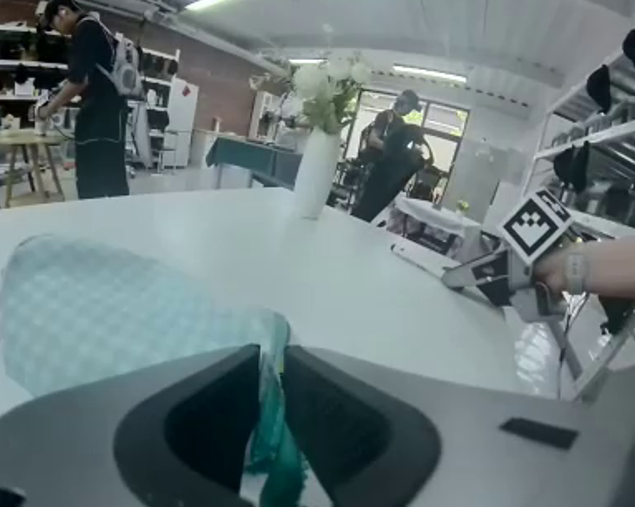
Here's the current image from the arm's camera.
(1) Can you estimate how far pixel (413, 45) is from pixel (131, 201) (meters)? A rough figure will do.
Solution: 4.6 m
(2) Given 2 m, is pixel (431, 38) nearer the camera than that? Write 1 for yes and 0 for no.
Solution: 0
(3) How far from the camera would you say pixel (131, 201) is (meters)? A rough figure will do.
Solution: 0.4 m
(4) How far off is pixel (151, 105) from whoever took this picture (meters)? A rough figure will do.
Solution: 2.9 m
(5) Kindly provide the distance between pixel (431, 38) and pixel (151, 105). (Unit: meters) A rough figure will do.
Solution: 4.4 m
